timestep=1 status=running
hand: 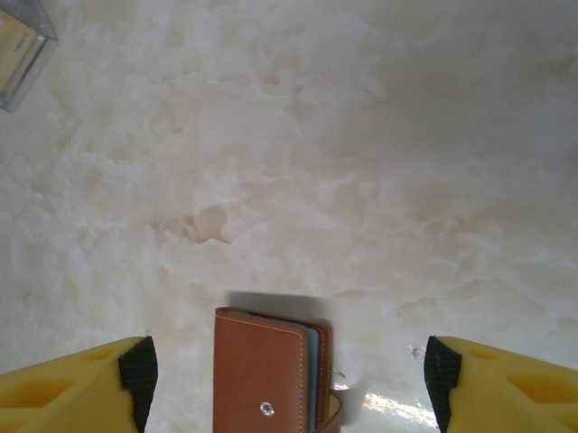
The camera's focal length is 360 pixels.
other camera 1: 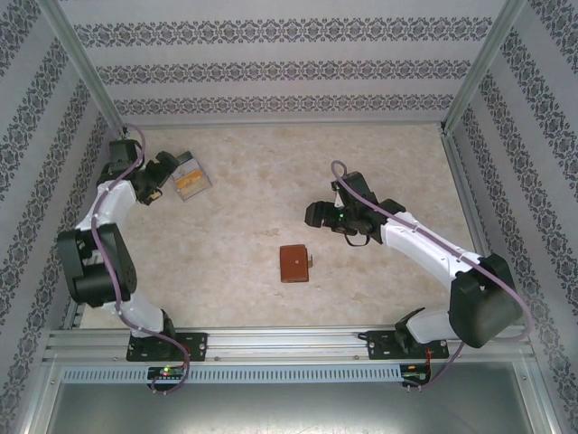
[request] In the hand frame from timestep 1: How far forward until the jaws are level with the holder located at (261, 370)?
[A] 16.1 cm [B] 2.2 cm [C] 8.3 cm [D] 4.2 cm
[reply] C
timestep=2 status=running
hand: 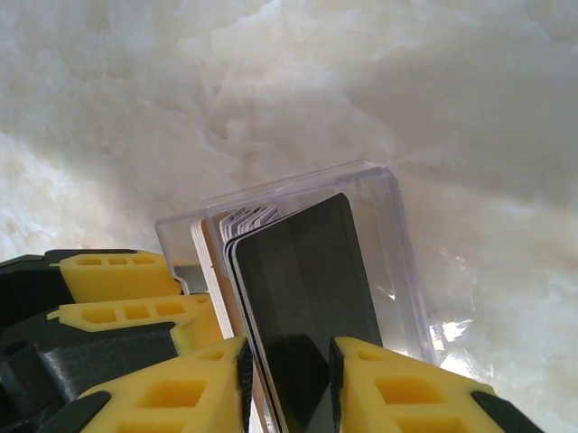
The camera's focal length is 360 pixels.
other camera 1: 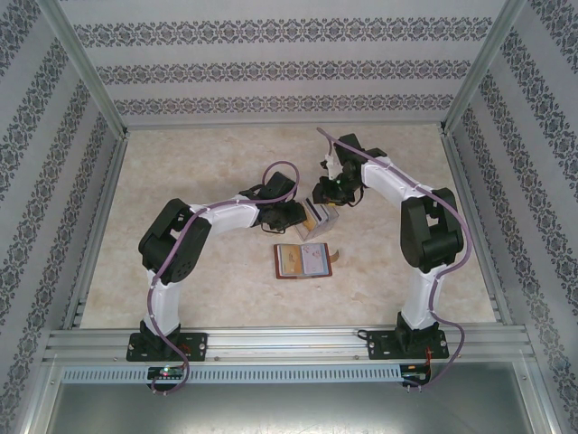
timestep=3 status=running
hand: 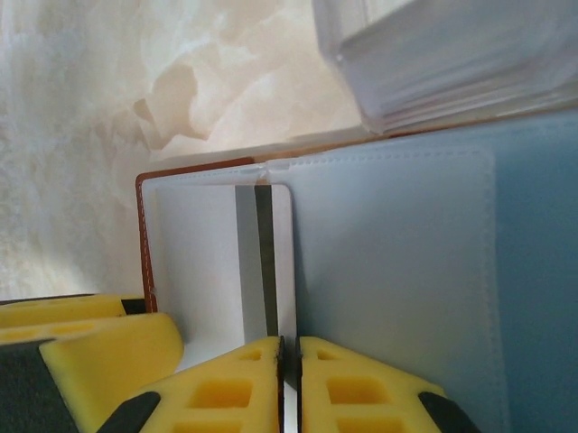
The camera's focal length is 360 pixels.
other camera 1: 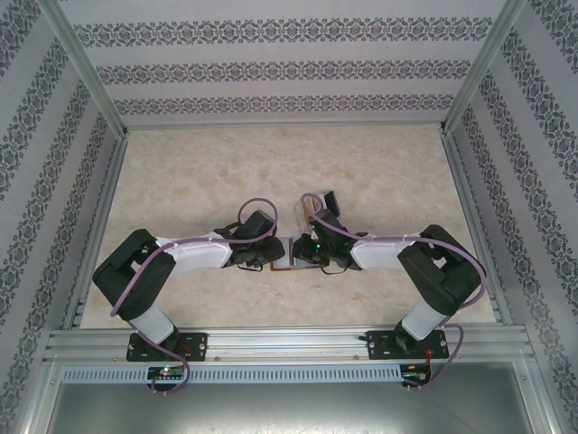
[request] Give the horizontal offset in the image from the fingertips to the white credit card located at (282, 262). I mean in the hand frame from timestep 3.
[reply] 0.2 cm left
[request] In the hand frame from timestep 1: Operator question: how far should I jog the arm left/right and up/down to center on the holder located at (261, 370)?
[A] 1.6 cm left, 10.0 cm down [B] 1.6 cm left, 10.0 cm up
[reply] A
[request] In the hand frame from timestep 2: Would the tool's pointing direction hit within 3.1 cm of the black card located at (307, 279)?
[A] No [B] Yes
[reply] B
